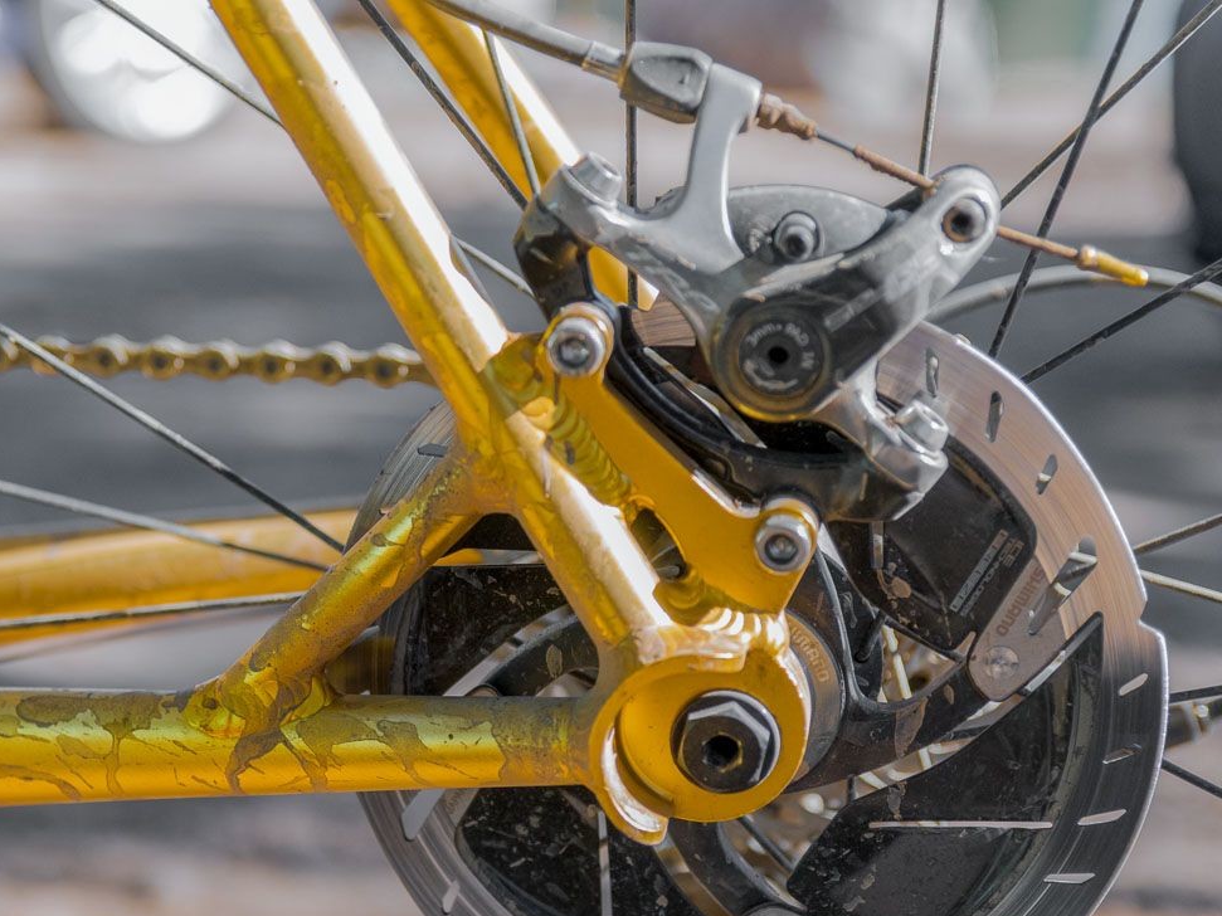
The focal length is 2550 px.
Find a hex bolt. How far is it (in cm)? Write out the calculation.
Position in the image: (726, 741)
Edge pixels: (675, 741), (779, 741)
Size in pixels = 779 − 675 = 104 px
Actual size ≈ 2.0 cm
Depth = focal length × actual size / size in pixels = 2550 × 2.0 / 104 = 49.0 cm
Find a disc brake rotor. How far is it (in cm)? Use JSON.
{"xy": [835, 847], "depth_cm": 51.3}
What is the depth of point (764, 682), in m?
0.475
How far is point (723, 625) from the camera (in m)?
0.471
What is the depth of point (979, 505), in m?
0.493
